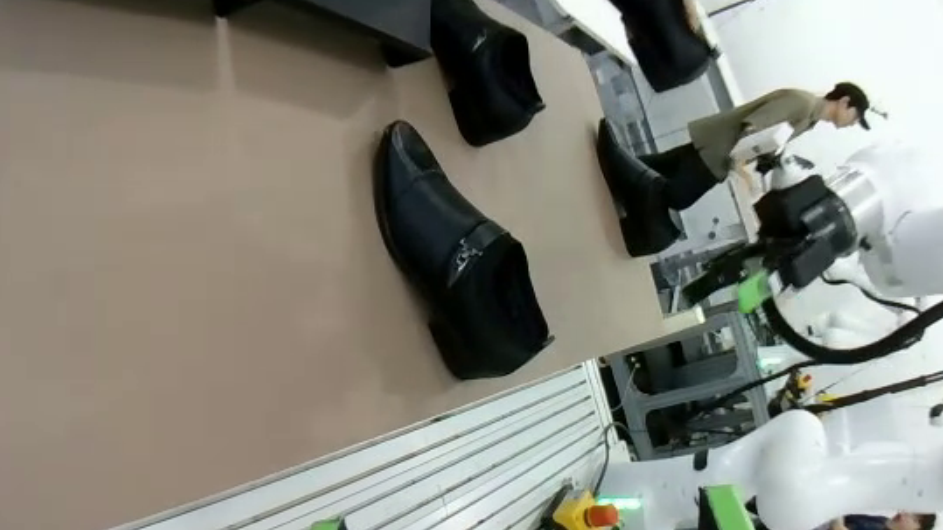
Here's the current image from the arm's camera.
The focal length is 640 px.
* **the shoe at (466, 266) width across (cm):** 10
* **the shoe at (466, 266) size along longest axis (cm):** 27
